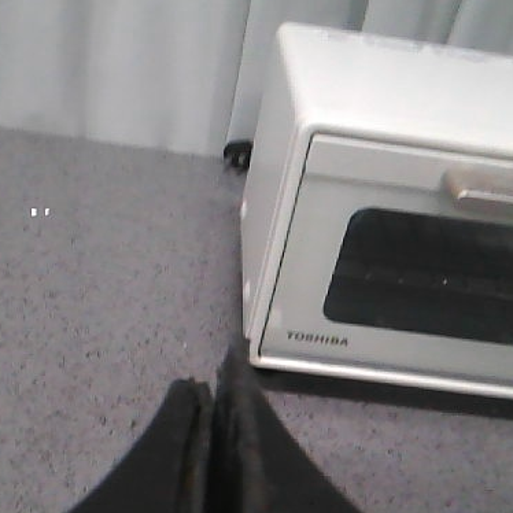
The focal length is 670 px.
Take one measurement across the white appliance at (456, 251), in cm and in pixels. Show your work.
Real size ≈ 24.4 cm
Opposite edges: (440, 389), (481, 54)
Size in the image = √((481 − 440)² + (389 − 54)²) = 337 px
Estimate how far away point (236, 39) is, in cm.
70.1
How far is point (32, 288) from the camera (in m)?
0.523
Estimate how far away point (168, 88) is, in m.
0.733
